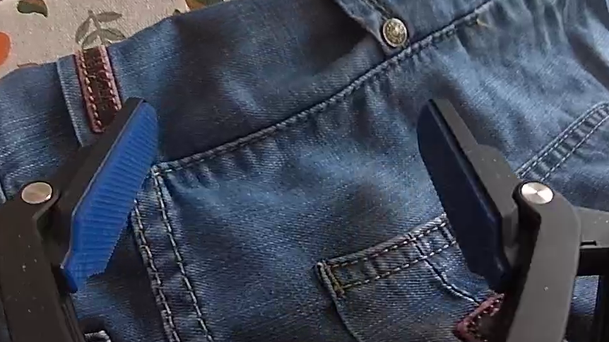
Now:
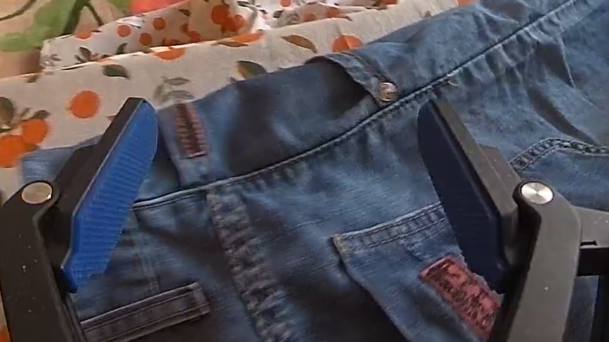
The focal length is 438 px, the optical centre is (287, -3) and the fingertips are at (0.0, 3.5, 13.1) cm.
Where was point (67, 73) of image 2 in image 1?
out of view
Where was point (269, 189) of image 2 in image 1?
[218, 182]
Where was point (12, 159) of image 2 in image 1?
out of view
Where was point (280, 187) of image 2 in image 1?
[235, 179]
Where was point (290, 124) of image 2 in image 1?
[251, 82]
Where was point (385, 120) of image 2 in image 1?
[392, 75]
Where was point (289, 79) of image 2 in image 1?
[252, 13]
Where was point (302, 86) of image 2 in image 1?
[270, 24]
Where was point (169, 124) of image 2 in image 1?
[75, 81]
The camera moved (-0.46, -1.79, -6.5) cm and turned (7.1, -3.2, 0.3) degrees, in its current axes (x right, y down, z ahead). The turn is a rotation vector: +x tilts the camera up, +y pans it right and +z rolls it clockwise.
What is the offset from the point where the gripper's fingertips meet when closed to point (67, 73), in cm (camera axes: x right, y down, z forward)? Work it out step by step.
Same point in image 1: out of view, so can't triangulate
Depth ≈ 25.0 cm
Right of the camera ≈ -13.9 cm
Down from the camera ≈ 4.8 cm
From the fingertips = (right, down, depth) − fingertips = (-13.9, 4.8, 25.0) − (0.0, 3.5, 13.1) = (-13.9, 1.3, 11.9) cm
Between the fingers? no
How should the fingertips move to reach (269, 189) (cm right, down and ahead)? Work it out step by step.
Same point in image 1: (218, 182)
Lens distortion: too large to triangulate
Depth ≈ 15.6 cm
Right of the camera ≈ -0.7 cm
Down from the camera ≈ 7.4 cm
From the fingertips = (right, down, depth) − fingertips = (-0.7, 7.4, 15.6) − (0.0, 3.5, 13.1) = (-0.7, 3.9, 2.5) cm
Between the fingers? no
